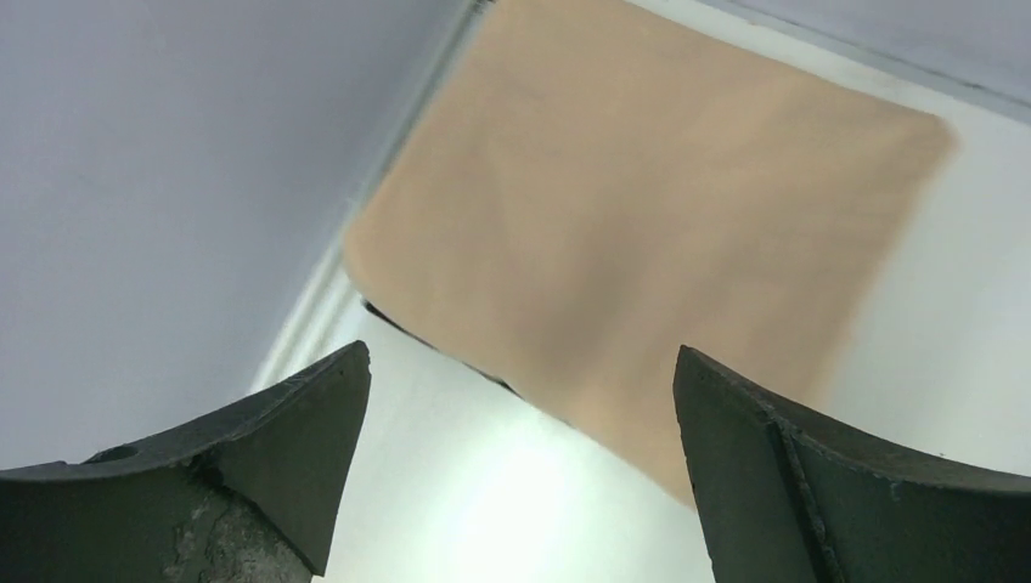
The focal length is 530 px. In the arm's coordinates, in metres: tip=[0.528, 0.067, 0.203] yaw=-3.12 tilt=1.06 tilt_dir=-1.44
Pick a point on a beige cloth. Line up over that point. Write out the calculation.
Beige cloth: at (646, 197)
Going straight down, the gripper lands at: (571, 370)
Error right in the image ≈ 0.043 m
Error up in the image ≈ 0.100 m
Image right, in the arm's axes = (cos(yaw), sin(yaw)) = (cos(-3.12), sin(-3.12)) = (-1.000, -0.022)
Image up, in the arm's axes = (-sin(yaw), cos(yaw)) = (0.022, -1.000)
Move = error right * image right + error up * image up = 0.043 * (-1.000, -0.022) + 0.100 * (0.022, -1.000) = (-0.041, -0.101) m
New position = tip + move = (0.528, 0.067) + (-0.041, -0.101) = (0.487, -0.034) m
Distance to move = sqrt((-0.041)^2 + (-0.101)^2) = 0.109 m
Lined up before the move (within 0.02 m)? 0.109 >= 0.02, so no
